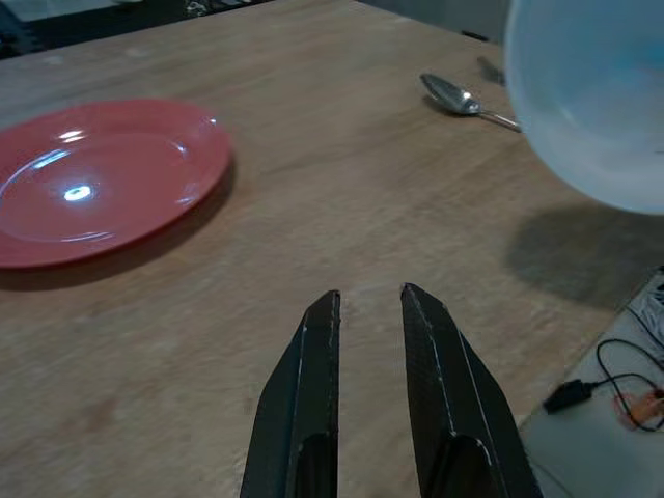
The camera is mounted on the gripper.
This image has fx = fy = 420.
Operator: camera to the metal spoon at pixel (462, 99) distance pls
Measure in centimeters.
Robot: 40.2
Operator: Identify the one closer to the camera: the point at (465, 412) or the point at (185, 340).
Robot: point at (465, 412)
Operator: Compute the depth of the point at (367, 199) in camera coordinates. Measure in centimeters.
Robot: 31.1
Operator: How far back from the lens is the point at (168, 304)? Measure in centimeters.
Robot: 24.4
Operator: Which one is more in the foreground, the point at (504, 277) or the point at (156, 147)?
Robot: point at (504, 277)
